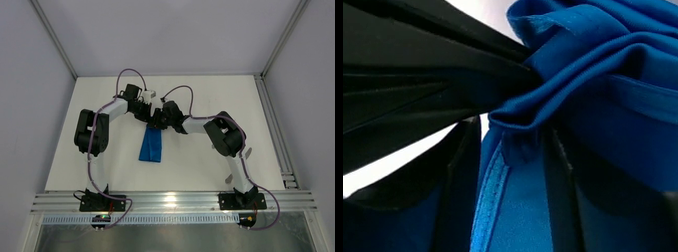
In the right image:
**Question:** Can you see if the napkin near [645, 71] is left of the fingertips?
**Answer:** no

